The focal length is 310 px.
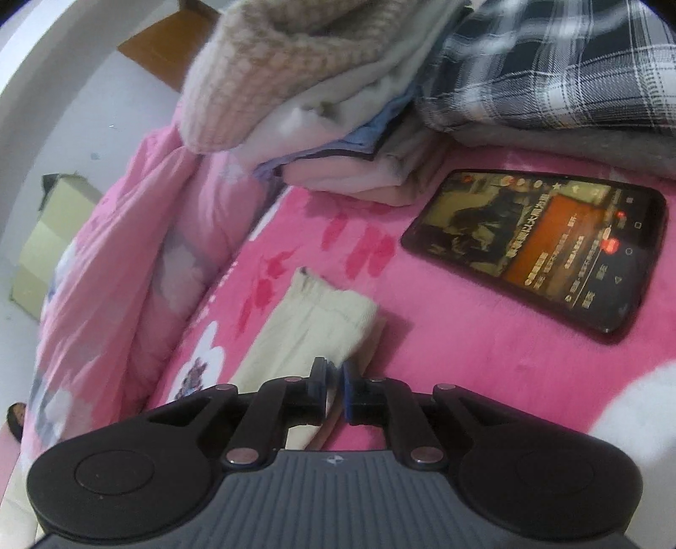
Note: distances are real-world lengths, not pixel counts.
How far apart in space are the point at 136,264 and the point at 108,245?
72mm

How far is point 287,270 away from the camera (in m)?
0.378

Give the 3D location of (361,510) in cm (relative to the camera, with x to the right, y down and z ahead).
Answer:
(0.4, 3.7, 4.4)

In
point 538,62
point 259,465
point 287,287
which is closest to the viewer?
point 259,465

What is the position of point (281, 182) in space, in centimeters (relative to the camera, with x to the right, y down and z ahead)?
(-11.8, -23.1, 64.2)

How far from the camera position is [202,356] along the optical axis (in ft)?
1.481

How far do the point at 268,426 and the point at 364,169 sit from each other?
0.199 metres

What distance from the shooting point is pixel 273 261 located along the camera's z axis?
1.416 ft

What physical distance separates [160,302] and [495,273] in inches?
24.54

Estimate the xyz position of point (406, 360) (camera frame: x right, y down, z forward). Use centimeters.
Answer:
(3.5, 3.5, 15.3)

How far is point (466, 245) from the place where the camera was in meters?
0.157

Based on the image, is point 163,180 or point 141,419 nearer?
point 141,419

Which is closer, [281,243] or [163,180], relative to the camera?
[281,243]

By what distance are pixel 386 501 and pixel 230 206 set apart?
0.624m

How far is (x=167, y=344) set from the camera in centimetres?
60.4

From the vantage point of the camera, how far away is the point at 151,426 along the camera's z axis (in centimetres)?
6.2

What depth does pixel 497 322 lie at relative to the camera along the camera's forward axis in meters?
0.124

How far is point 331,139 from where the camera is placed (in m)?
0.181

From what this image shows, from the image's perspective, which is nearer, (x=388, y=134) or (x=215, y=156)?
(x=388, y=134)

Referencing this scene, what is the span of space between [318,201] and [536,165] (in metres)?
0.325

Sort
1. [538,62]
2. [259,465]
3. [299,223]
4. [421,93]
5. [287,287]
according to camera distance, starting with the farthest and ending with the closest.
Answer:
[299,223] > [287,287] > [421,93] > [538,62] > [259,465]

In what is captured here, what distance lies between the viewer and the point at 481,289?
14.1cm

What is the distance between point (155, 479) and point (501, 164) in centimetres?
21.9
